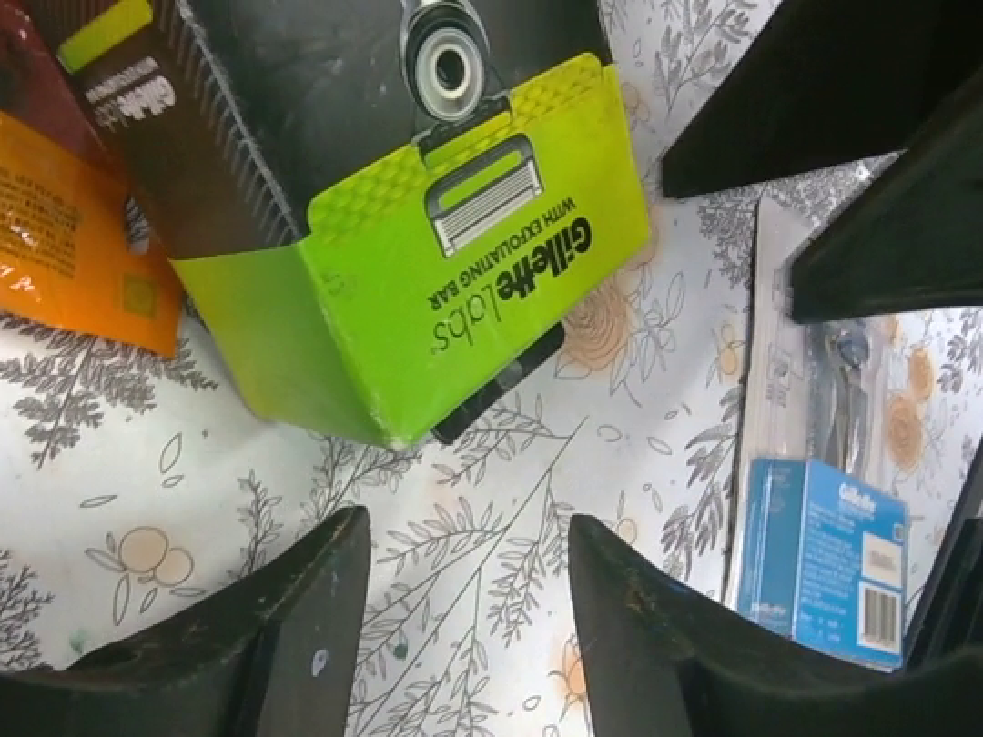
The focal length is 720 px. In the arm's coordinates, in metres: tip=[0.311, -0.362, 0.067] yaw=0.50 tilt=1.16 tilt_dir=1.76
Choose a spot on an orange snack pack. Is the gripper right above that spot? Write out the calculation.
Orange snack pack: pixel (24, 222)
Where the gripper would land: (367, 538)
Offset right in the image ≈ -0.083 m
Offset up in the image ≈ 0.056 m
Image right, in the arm's axes = (cos(yaw), sin(yaw)) = (cos(0.50), sin(0.50)) = (0.878, 0.479)
Image up, in the arm's axes = (-sin(yaw), cos(yaw)) = (-0.479, 0.878)
Move = offset right × image right + offset up × image up = -0.083 × (0.878, 0.479) + 0.056 × (-0.479, 0.878) = (-0.100, 0.009) m
Goal = tip + move = (0.311, -0.362) + (-0.100, 0.009) = (0.211, -0.353) m
Length of the move = √((-0.100)² + 0.009²) = 0.100 m
Lined up (within 0.02 m)? 0.100 ≥ 0.02, so no
